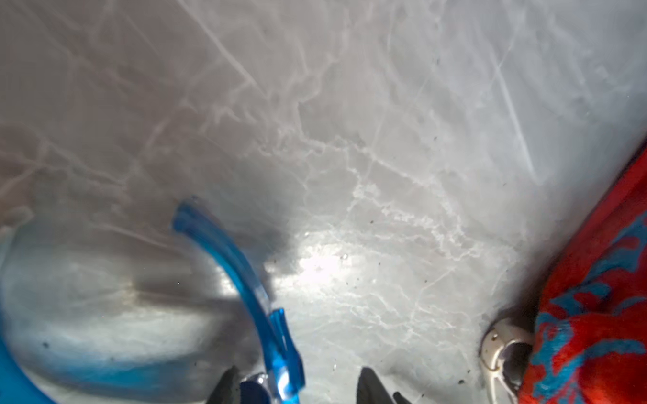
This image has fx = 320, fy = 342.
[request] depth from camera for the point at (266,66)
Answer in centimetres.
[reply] 8.4 centimetres
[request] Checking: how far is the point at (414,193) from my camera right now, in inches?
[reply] 4.8 inches
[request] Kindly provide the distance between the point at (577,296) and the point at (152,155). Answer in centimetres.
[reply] 19.0 centimetres
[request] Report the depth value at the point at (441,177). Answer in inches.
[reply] 4.8 inches
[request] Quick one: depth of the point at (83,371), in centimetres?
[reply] 9.5 centimetres
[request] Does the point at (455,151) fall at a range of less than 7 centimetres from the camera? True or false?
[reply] false
